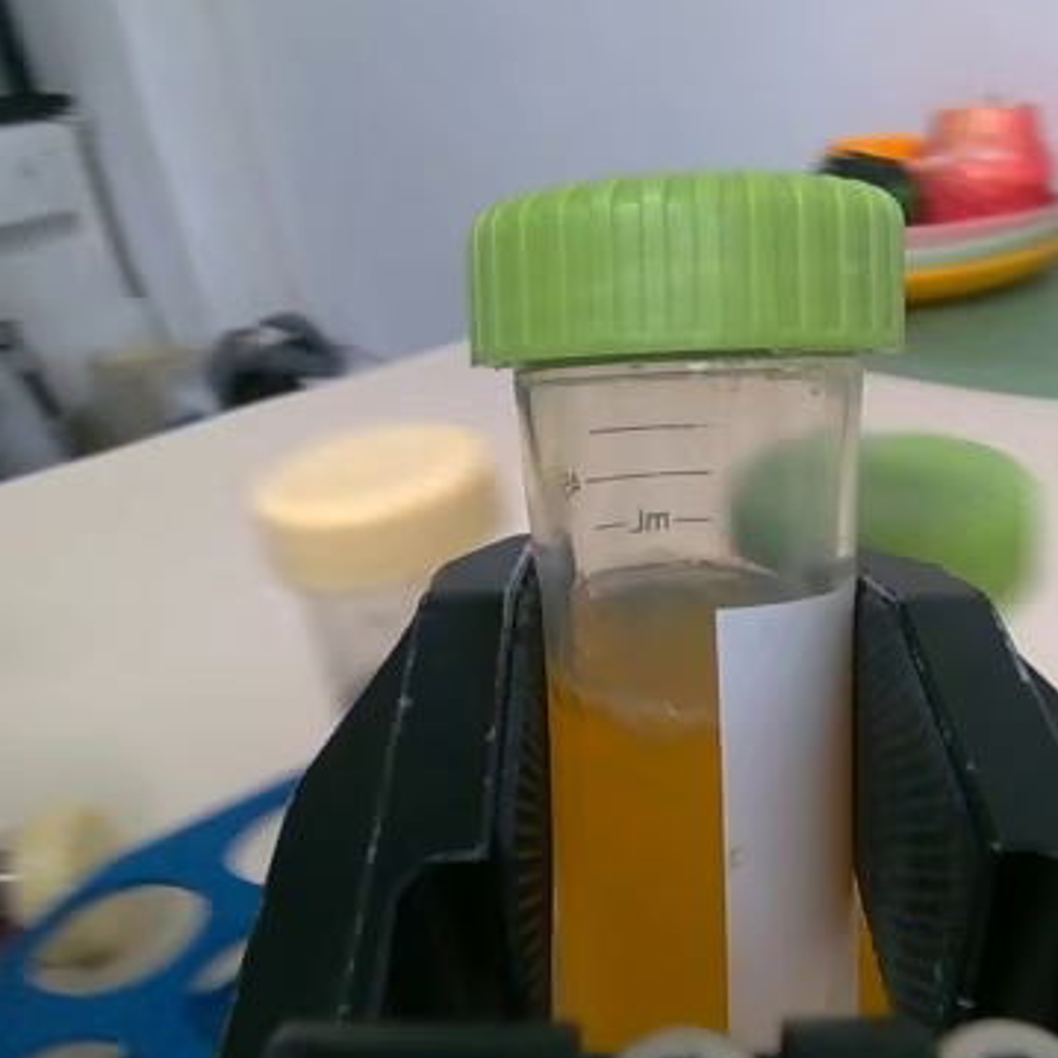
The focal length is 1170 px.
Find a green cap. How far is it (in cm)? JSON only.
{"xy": [696, 263], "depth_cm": 7.5}
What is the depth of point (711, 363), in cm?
7.8
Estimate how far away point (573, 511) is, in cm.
8.6
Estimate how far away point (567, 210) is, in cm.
7.6
